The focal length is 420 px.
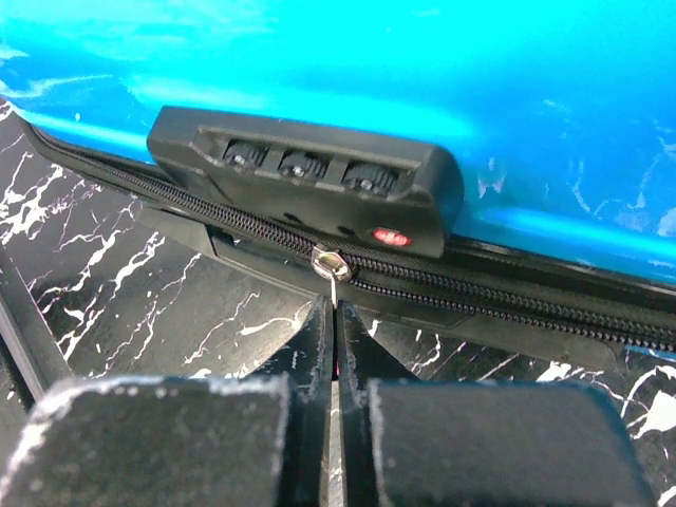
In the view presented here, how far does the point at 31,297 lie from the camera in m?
0.34

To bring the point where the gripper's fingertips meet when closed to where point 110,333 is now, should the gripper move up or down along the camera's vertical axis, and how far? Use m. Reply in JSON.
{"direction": "down", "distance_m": 0.036}

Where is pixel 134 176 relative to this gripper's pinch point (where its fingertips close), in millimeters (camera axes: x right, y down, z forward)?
(-85, -53, 23)

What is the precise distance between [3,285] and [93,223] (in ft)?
0.33

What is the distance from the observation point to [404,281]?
140 mm

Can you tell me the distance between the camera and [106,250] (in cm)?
32.7

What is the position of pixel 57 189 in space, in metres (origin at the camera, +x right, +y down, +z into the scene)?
(-0.253, -0.061, 0.363)

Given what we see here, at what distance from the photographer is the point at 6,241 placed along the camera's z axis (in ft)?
1.19

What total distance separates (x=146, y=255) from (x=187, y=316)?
0.07 m

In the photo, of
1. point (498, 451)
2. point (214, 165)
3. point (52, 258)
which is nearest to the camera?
point (498, 451)

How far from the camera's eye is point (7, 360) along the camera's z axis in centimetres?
32.3

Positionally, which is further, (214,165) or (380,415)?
(214,165)

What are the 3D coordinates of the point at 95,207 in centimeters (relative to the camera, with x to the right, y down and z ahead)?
(-20.7, -4.2, 34.4)

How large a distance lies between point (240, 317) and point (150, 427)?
252 mm

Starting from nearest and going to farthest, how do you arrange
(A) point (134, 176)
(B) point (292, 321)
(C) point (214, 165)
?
(C) point (214, 165), (A) point (134, 176), (B) point (292, 321)

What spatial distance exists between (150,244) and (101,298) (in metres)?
0.06

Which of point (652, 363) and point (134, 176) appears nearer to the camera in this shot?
point (134, 176)

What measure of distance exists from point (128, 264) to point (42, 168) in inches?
6.06

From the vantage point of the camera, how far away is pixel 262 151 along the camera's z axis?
10.4 centimetres

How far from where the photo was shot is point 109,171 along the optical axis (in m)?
0.18

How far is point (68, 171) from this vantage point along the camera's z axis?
0.37 m

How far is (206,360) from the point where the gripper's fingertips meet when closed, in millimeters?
161

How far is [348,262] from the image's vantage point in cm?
14.0

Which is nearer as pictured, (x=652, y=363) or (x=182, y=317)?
(x=652, y=363)

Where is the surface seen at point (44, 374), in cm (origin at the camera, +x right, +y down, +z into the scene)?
(-22.6, 8.9, 31.1)

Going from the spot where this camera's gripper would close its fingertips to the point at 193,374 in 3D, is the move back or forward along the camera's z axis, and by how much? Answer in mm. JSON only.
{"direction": "forward", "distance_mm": 125}

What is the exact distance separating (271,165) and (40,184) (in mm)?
375
